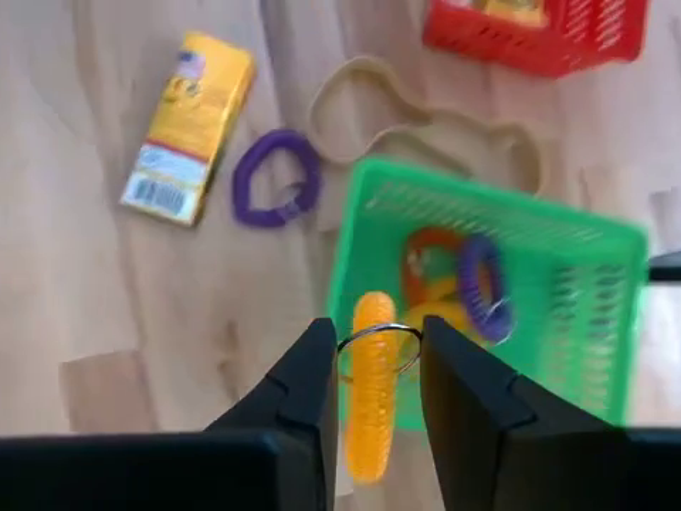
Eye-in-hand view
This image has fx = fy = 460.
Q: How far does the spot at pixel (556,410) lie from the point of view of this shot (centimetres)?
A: ~6.3 centimetres
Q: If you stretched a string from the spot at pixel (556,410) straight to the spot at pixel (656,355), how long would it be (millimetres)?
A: ~282 millimetres
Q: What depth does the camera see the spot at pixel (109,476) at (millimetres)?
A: ~35 millimetres
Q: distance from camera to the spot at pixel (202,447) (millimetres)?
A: ~35 millimetres
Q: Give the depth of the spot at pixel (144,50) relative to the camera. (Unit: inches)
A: ~9.6 inches
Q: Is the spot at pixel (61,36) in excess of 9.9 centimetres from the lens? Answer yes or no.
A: yes
